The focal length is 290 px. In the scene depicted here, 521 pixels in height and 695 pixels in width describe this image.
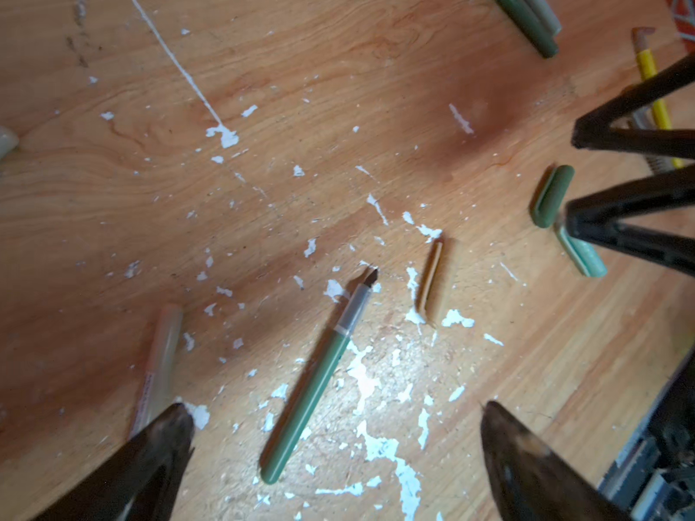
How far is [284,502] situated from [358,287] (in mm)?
118

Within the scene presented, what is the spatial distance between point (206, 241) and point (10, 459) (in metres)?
0.119

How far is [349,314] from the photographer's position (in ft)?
0.579

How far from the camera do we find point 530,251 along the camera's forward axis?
9.72 inches

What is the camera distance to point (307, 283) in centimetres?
17.6

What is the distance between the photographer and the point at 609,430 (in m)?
0.265

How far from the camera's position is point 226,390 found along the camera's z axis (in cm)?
15.6

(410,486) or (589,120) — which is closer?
(589,120)

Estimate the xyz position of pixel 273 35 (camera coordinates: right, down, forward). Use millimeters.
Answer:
(-47, -133, 179)

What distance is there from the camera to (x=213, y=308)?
0.156m

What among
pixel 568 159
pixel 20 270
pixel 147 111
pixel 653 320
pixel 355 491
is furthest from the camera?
pixel 653 320

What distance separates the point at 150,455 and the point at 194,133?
0.144 meters

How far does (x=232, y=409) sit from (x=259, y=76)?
0.182 meters

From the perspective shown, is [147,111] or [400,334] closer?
[147,111]

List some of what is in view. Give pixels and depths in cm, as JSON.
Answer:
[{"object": "beige pen", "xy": [159, 365], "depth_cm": 13.8}, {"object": "green pen", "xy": [316, 383], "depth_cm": 16.6}]

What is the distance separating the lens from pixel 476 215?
228 mm

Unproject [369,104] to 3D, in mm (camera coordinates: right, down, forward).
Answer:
(15, -101, 201)

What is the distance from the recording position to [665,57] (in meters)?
0.351
